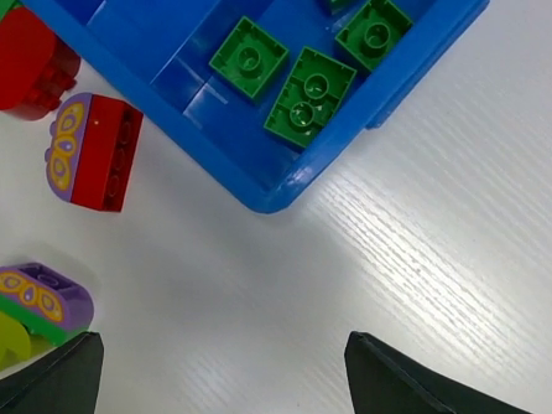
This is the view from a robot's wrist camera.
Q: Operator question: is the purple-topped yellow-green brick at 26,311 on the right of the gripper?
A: nope
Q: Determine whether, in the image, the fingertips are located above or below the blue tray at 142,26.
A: below
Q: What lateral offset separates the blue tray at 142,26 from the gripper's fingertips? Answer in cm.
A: left: 4.8 cm
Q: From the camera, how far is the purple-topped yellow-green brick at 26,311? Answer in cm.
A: approx. 29.2 cm
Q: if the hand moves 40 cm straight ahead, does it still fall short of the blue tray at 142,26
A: nope
